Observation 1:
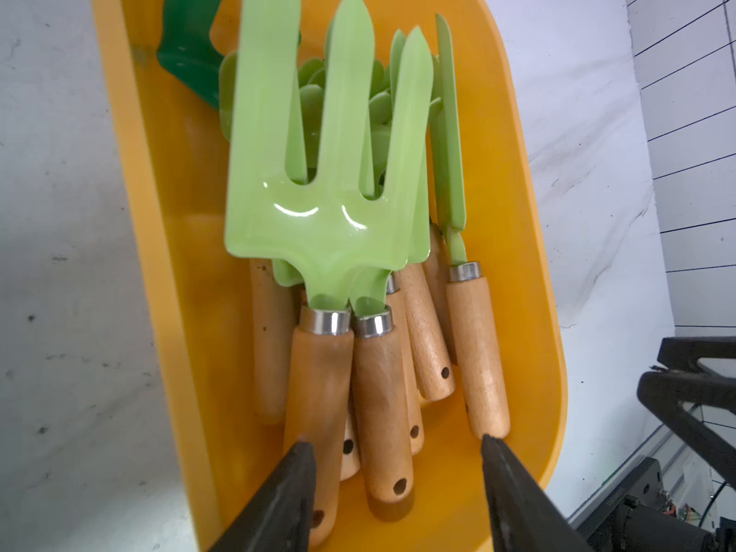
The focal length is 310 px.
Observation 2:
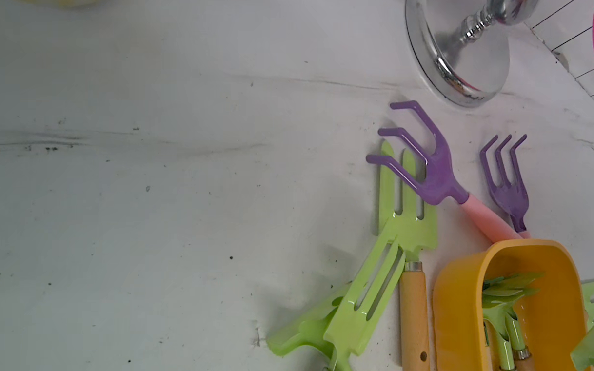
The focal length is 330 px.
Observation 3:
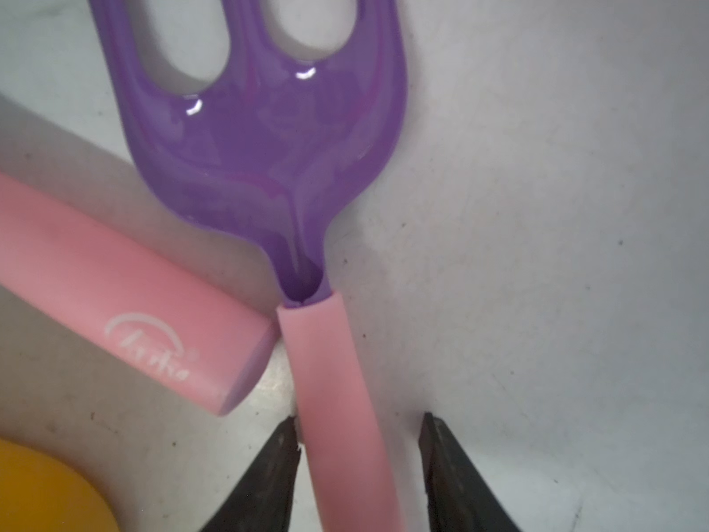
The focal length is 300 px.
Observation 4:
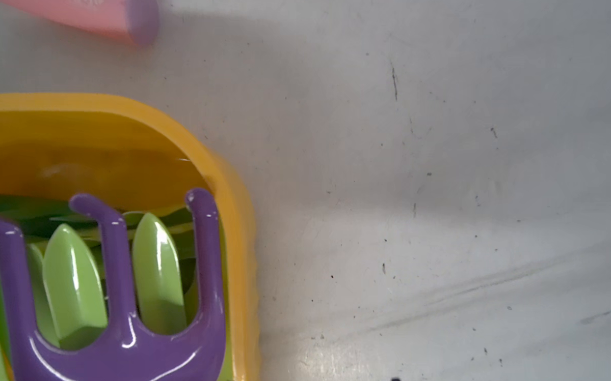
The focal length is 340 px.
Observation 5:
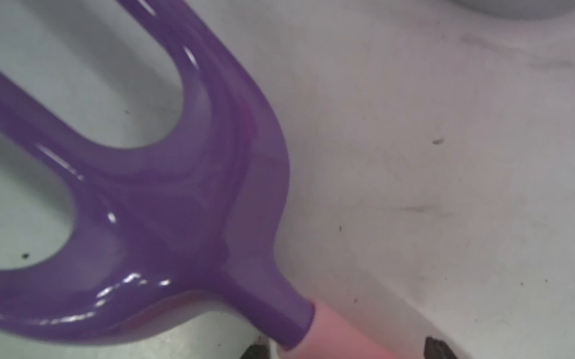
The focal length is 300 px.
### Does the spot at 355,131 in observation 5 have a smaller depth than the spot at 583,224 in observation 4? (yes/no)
yes

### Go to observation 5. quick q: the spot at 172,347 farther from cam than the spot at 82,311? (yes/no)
yes

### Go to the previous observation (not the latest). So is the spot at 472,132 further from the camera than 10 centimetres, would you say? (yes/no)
yes

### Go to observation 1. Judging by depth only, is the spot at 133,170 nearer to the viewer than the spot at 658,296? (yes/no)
yes

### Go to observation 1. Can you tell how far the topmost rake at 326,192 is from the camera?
10.9 centimetres

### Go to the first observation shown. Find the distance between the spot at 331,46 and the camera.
10.7 centimetres

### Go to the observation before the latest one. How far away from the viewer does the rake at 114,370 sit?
11.0 centimetres

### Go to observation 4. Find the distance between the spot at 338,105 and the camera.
17.1 centimetres

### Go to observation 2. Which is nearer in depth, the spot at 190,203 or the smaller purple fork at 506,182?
the spot at 190,203

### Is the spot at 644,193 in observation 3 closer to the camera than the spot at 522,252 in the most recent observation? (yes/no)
yes

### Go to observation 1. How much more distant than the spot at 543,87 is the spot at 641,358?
6.5 centimetres

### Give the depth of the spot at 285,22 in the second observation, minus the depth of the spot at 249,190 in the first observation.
18.5 centimetres

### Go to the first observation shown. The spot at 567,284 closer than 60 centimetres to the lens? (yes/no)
yes

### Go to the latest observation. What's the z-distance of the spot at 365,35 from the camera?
8.2 centimetres

